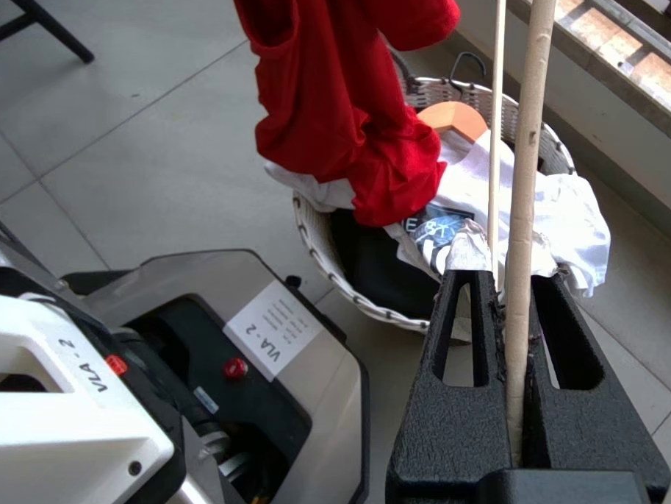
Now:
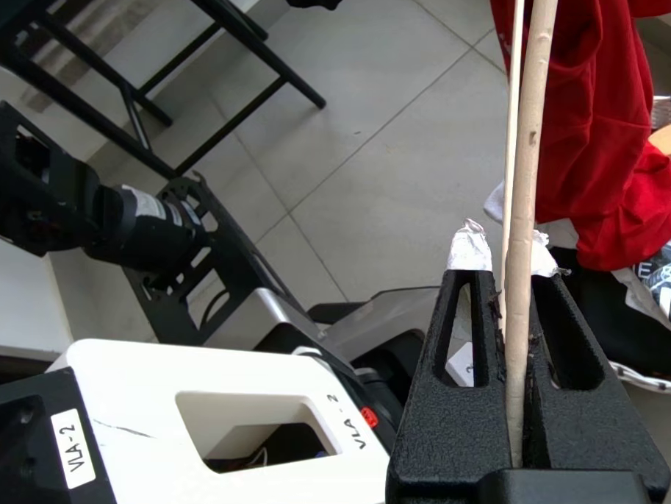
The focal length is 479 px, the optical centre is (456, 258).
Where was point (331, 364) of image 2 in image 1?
[68, 312]
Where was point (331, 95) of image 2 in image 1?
[103, 50]
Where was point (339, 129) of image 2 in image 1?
[112, 90]
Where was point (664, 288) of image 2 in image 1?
[427, 240]
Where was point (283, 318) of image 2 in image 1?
[3, 262]
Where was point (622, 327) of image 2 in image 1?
[393, 278]
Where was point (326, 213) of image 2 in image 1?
[92, 182]
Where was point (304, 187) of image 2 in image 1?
[62, 151]
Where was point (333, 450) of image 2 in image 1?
[62, 393]
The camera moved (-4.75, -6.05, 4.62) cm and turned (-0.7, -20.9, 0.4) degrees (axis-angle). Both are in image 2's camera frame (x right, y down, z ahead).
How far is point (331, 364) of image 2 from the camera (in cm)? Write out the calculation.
Same point in image 1: (68, 312)
Lens distortion: small
With the camera's turn undone = (68, 312) rotated by (0.7, 20.9, -0.4) degrees = (300, 298)
Shift in y = 298 − 364 = -66 px
Pixels from centre = 298 − 258 = 40 px
Depth = (focal length × move down − pixels from centre × move ahead) ÷ shift = (479 × (-6.05) − 40 × 4.62) ÷ (-66) = (-2897.95 − 184.8) ÷ (-66) = -3082.75 ÷ (-66) = 46.7 cm
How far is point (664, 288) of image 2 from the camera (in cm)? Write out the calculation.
Same point in image 1: (427, 240)
Lens distortion: small
With the camera's turn undone = (427, 240) rotated by (0.7, 20.9, -0.4) degrees = (606, 233)
Shift in x = 606 − 664 = -58 px
Pixels from centre = 606 − 456 = 150 px
Depth = (focal length × move right − pixels from centre × move ahead) ÷ shift = (479 × (-4.75) − 150 × 4.62) ÷ (-58) = (-2275.25 − 693) ÷ (-58) = -2968.25 ÷ (-58) = 51.2 cm
